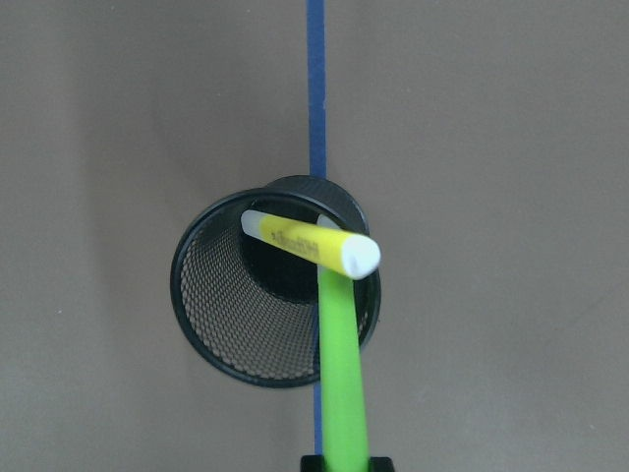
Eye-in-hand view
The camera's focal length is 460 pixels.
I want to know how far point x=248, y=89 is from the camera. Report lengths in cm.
Roughly 26.6 centimeters.
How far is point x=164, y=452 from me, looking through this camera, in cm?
Roughly 33.3 centimeters.
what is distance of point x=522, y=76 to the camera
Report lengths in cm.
Roughly 24.9 centimeters.
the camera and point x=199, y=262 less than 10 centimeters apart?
No.
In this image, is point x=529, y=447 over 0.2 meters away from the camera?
Yes.
